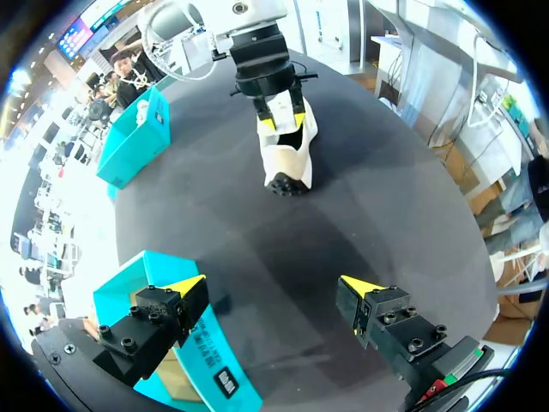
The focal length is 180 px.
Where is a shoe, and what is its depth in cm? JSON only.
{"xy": [283, 152], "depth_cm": 27.7}
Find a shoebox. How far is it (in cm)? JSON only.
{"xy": [132, 146], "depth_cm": 43.3}
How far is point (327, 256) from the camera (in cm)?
31.0
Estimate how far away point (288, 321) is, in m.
0.284
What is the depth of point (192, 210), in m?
0.406
